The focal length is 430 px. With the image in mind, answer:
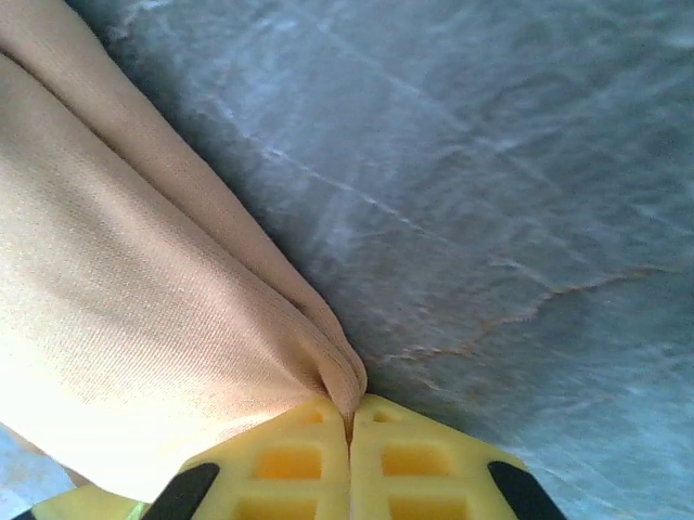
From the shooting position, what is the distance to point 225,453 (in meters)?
0.066

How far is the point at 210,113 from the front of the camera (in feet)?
0.212

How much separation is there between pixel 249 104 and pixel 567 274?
0.050 m

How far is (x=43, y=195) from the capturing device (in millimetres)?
69

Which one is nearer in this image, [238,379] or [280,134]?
[280,134]

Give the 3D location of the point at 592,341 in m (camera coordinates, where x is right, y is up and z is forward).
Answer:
(0.035, -0.012, 0.061)

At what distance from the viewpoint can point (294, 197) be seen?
0.067 meters

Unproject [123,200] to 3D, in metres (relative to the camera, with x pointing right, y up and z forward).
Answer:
(-0.037, 0.009, 0.069)

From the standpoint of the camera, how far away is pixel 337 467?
0.205 feet

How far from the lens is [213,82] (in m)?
0.061

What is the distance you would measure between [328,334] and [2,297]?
6.7 centimetres

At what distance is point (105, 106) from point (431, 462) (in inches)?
3.09

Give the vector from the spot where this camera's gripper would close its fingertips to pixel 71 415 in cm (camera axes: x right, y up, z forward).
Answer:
(-7.2, -0.5, 1.3)

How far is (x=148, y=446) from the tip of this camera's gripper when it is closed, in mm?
58

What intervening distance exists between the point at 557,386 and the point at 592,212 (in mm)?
32

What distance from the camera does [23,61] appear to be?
66 mm

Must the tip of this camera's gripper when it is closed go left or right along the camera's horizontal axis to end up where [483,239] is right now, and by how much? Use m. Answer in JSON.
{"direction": "right", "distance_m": 0.018}

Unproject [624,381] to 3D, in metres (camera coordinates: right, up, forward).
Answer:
(0.041, -0.019, 0.063)

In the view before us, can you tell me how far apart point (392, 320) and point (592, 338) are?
3.1 centimetres

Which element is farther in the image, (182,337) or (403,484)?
(182,337)

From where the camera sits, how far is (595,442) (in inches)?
2.85

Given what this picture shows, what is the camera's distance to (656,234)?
49mm

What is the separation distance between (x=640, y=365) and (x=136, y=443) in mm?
116
